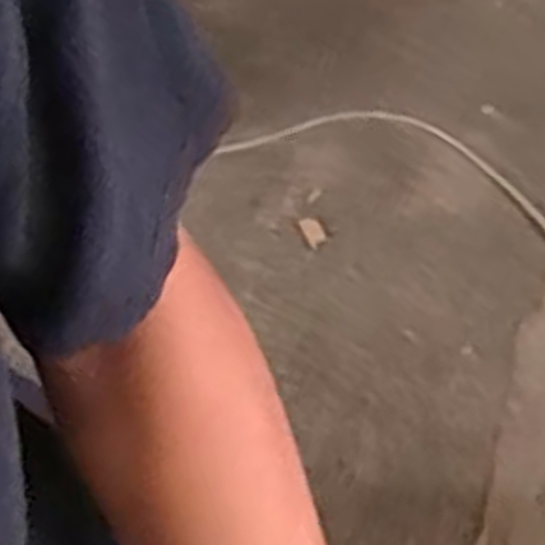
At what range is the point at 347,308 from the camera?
1708 mm

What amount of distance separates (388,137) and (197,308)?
149.5 cm

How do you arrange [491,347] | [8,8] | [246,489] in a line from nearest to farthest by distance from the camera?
[8,8], [246,489], [491,347]

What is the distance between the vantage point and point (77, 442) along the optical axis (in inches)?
17.52

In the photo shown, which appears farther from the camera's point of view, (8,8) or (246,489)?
(246,489)

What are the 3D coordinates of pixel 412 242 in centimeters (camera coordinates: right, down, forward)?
(23.0, -4.9, 175.9)

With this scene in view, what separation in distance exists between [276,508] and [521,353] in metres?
1.264

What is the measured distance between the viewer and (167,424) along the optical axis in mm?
429

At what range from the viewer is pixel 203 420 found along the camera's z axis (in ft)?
1.413

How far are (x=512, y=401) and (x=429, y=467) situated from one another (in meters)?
0.157

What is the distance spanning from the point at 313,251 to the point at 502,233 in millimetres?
311

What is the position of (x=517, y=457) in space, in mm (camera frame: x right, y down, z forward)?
(353, 268, 1533)

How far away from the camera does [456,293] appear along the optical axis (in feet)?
5.594

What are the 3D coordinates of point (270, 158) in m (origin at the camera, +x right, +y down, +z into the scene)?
(-0.001, -0.202, 1.933)

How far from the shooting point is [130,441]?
431 mm

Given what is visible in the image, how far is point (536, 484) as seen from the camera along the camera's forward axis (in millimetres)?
1509

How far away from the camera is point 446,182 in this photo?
5.917ft

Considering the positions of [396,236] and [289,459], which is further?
[396,236]

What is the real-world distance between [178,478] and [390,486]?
115.1cm

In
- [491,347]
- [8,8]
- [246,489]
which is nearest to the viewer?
[8,8]

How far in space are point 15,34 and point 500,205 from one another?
1553 mm

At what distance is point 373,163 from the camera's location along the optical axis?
1859 mm
